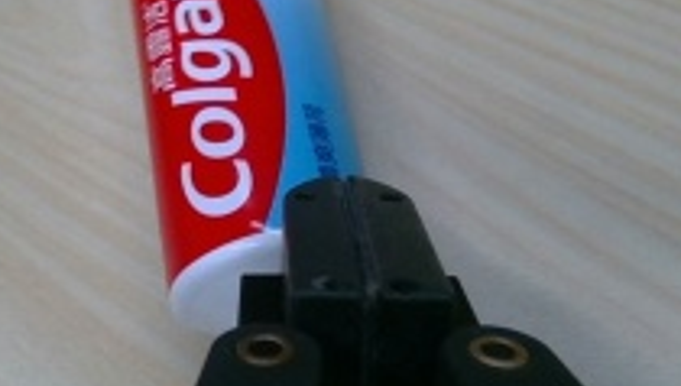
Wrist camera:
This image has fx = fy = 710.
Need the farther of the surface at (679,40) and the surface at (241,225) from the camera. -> the surface at (679,40)
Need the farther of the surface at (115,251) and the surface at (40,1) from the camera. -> the surface at (40,1)
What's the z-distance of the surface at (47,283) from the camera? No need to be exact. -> 146 mm
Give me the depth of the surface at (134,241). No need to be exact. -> 150 mm
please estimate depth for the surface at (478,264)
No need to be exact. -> 143 mm
